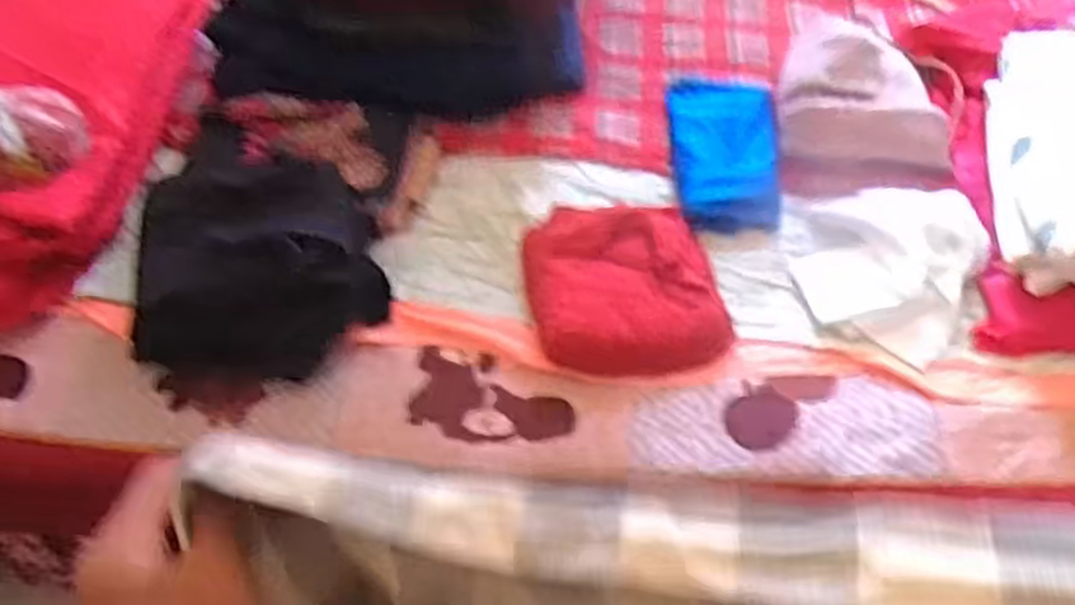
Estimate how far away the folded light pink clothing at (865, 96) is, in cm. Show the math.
Endpoints: (832, 15), (832, 196)
Real span ≈ 26.2 cm
Span in pixels = 196 − 15 = 181 px
Focal length ≈ 900 px
Distance from the camera = focal length × real span / span in pixels = 900 × 26.2 / 181 = 130.3 cm
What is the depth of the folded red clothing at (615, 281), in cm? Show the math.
Endpoints: (525, 294), (720, 294)
Real span ≈ 25.4 cm
Span in pixels = 720 − 525 = 195 px
Distance from the camera = focal length × real span / span in pixels = 900 × 25.4 / 195 = 117.2 cm
